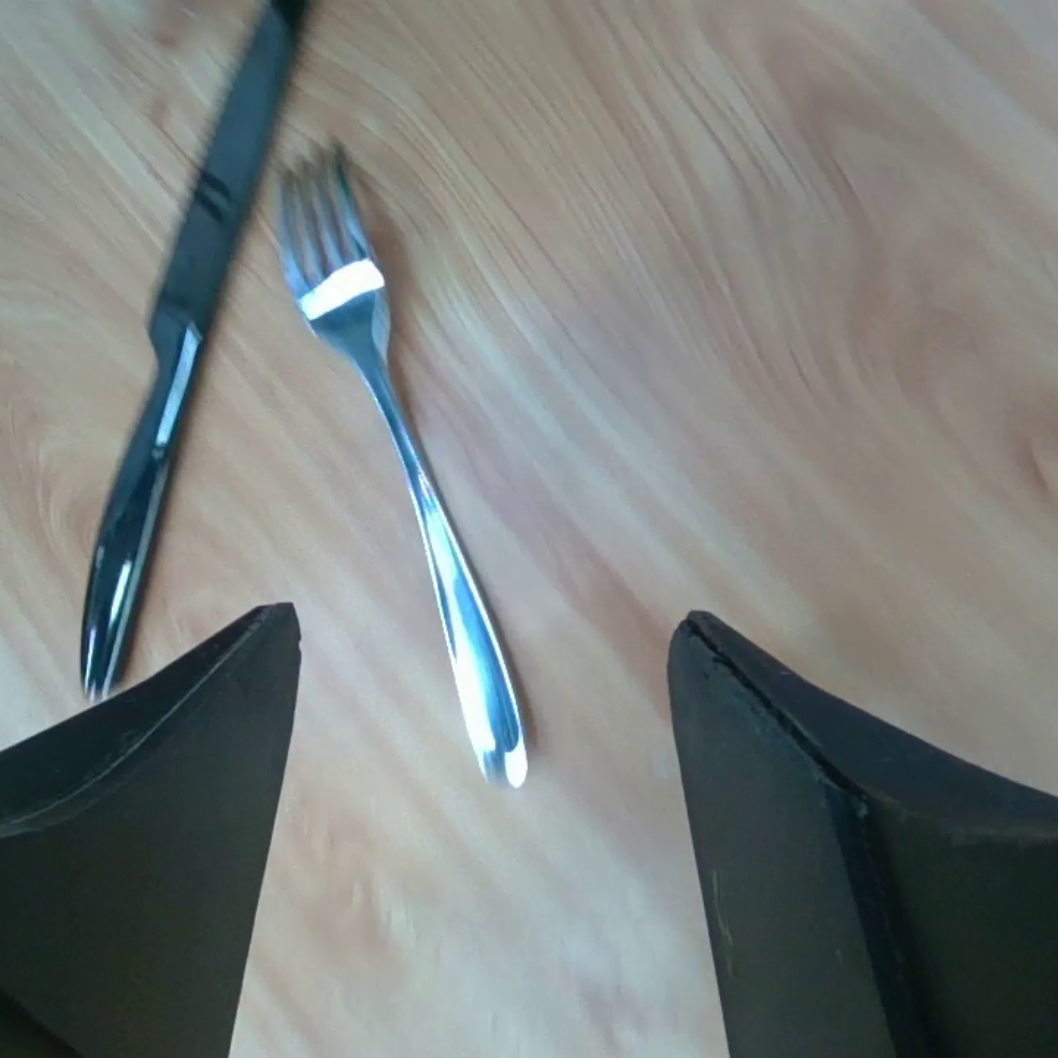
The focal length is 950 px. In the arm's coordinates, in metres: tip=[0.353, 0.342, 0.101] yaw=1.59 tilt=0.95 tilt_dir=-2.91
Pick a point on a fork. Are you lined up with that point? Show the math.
Fork: pixel (338, 288)
Where the gripper would land if it went straight down: (575, 608)
Offset right in the picture ≈ -0.056 m
Offset up in the picture ≈ 0.079 m
Picture right, in the arm's axes = (cos(yaw), sin(yaw)) = (cos(1.59), sin(1.59)) = (-0.019, 1.000)
Picture up, in the arm's axes = (-sin(yaw), cos(yaw)) = (-1.000, -0.019)
Move = offset right · picture right + offset up · picture up = -0.056 · (-0.019, 1.000) + 0.079 · (-1.000, -0.019) = (-0.078, -0.058) m
Target = tip + move = (0.353, 0.342) + (-0.078, -0.058) = (0.275, 0.284) m
Distance to move = √((-0.078)² + (-0.058)²) = 0.097 m
Lined up (within 0.02 m)? 0.097 ≥ 0.02, so no
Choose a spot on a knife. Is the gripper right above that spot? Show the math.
Knife: pixel (247, 119)
Where the gripper would land if it went straight down: (575, 608)
Offset right in the picture ≈ -0.086 m
Offset up in the picture ≈ 0.129 m
Picture right, in the arm's axes = (cos(yaw), sin(yaw)) = (cos(1.59), sin(1.59)) = (-0.019, 1.000)
Picture up, in the arm's axes = (-sin(yaw), cos(yaw)) = (-1.000, -0.019)
Move = offset right · picture right + offset up · picture up = -0.086 · (-0.019, 1.000) + 0.129 · (-1.000, -0.019) = (-0.127, -0.088) m
Target = tip + move = (0.353, 0.342) + (-0.127, -0.088) = (0.226, 0.254) m
Distance to move = √((-0.127)² + (-0.088)²) = 0.155 m
Lined up (within 0.02 m)? 0.155 ≥ 0.02, so no
